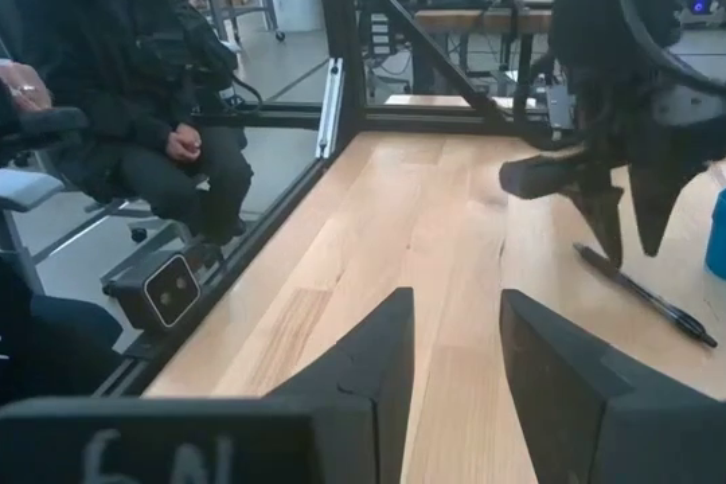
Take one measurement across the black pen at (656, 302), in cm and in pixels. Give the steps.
Actual size ≈ 14.2 cm
Endpoints: (574, 243), (717, 345)
Apparent size = sqrt((717 - 574)^2 + (345 - 243)^2) = 176 px
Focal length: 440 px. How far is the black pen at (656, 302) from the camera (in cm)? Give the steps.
Distance = focal length * actual size / apparent size = 440 * 14.2 / 176 = 35.5 cm
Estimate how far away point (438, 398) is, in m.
0.281
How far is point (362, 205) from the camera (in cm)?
49.6
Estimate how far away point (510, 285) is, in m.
0.371
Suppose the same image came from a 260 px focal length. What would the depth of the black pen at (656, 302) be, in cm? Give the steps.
Distance = focal length * actual size / apparent size = 260 * 14.2 / 176 = 21.0 cm
